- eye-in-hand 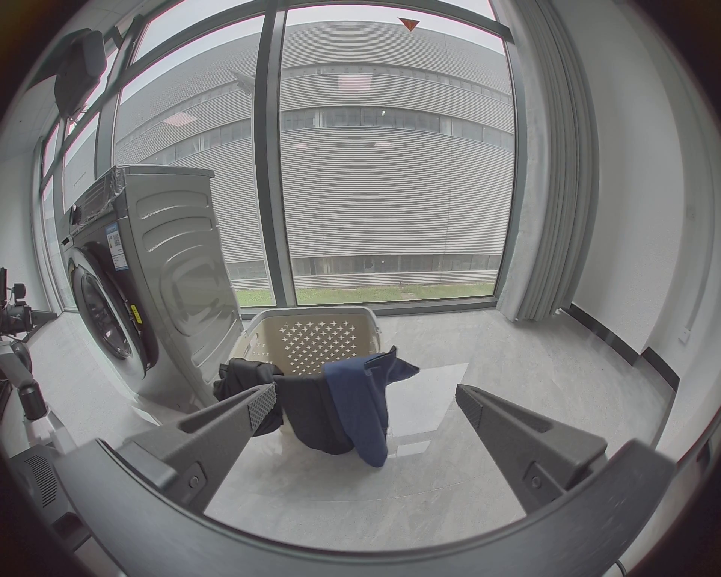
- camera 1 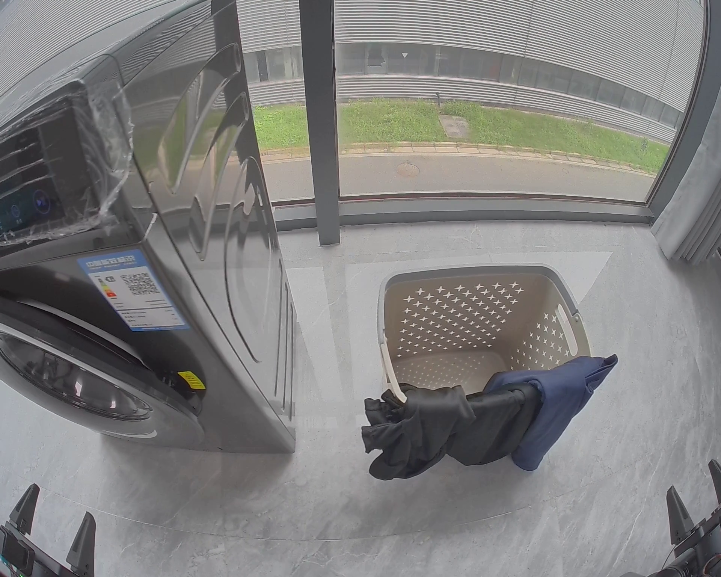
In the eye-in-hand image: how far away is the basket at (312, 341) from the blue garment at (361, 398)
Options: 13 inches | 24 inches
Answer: 13 inches
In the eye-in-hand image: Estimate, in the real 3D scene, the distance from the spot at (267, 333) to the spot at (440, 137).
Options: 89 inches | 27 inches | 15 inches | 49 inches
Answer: 49 inches
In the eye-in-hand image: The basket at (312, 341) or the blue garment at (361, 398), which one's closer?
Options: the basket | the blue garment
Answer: the blue garment
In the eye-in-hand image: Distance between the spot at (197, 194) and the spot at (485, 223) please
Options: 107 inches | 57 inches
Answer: 57 inches
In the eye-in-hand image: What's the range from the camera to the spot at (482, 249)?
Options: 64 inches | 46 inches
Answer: 46 inches
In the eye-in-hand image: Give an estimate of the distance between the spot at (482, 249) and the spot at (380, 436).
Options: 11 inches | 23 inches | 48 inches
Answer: 48 inches
